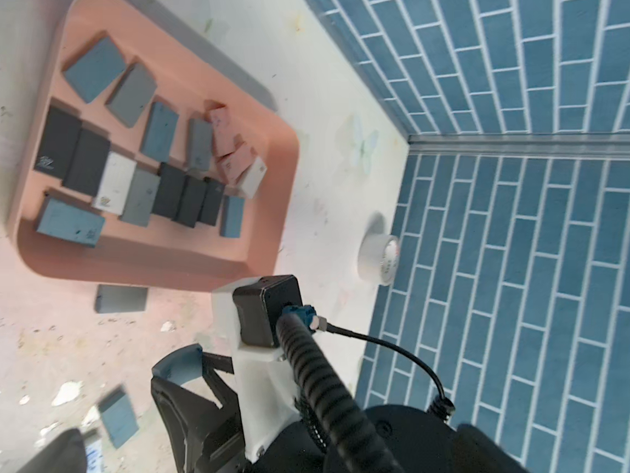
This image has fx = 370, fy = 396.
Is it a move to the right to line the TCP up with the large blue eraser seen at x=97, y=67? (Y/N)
N
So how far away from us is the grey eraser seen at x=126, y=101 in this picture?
30.0 centimetres
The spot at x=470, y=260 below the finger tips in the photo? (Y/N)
N
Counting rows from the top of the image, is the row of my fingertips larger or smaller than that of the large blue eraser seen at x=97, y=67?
larger
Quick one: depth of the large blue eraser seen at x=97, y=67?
28.0 centimetres
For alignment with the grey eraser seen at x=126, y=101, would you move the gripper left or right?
left
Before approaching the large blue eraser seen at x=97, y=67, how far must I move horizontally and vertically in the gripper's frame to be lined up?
12.8 centimetres left and 6.0 centimetres up
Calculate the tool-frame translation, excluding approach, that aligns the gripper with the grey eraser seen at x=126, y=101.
11.4 centimetres left and 3.5 centimetres up
